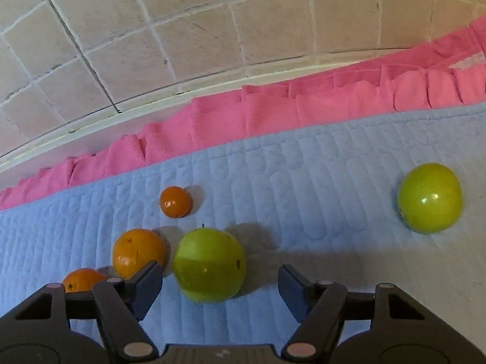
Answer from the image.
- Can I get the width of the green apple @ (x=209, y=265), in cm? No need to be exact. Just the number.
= 5
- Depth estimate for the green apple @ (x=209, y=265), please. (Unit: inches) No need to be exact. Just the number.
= 6
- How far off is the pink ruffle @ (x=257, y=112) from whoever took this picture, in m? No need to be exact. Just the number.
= 0.25
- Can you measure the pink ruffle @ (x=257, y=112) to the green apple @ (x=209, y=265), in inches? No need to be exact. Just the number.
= 6
